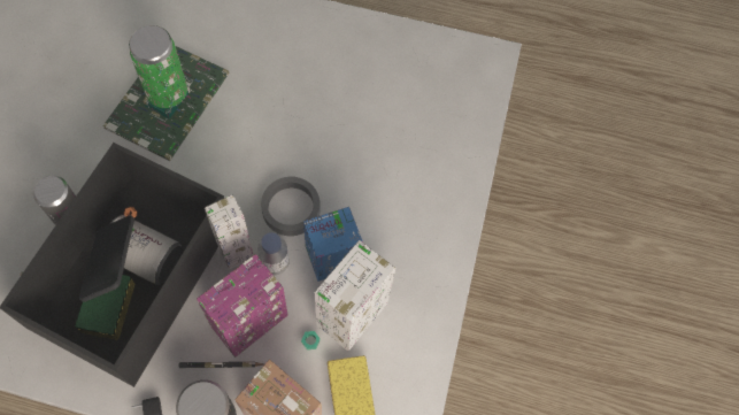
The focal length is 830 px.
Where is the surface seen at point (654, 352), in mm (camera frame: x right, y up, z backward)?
(678, -344, -2020)

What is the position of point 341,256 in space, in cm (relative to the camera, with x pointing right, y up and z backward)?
(-4.2, -7.5, -126.0)

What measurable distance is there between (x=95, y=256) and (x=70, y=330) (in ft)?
0.48

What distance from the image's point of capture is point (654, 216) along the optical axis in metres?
2.16

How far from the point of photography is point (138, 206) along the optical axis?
1.36 meters

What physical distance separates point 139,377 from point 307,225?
1.140 ft

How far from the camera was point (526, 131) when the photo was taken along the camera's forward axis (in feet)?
7.33

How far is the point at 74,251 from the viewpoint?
1.30 metres

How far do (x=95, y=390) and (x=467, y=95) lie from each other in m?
0.79

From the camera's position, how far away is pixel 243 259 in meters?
1.32

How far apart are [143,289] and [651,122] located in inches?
59.54

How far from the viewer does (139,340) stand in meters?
1.18

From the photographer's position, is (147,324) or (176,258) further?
(176,258)

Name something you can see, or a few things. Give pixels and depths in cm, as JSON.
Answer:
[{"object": "pencil", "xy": [220, 364], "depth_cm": 126.4}, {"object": "sponge", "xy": [106, 312], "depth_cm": 125.3}, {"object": "box", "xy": [281, 408], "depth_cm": 109.0}]

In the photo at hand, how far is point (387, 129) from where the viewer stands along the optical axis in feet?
4.73

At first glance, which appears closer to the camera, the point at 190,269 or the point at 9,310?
the point at 9,310

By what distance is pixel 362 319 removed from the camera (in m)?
1.20
